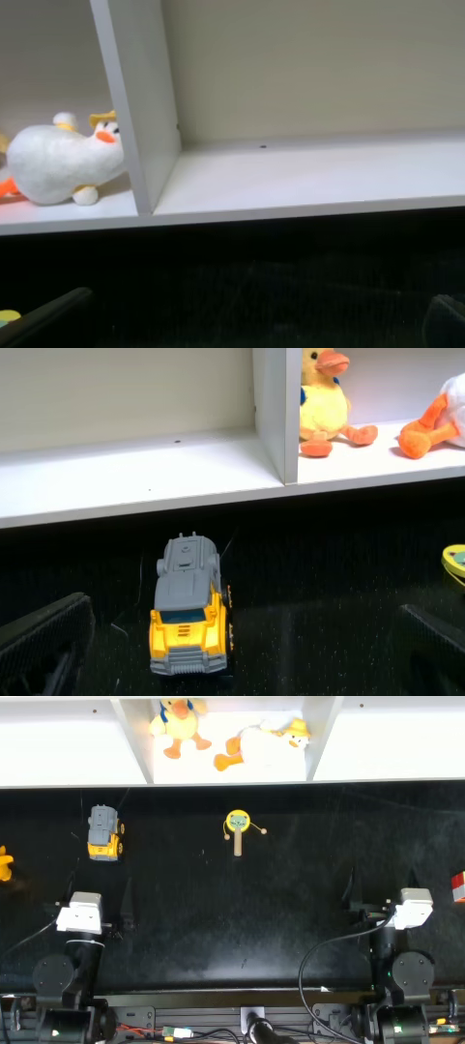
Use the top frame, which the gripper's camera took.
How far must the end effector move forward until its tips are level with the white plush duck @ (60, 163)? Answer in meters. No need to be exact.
Approximately 0.21 m
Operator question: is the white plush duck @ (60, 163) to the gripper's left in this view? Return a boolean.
True
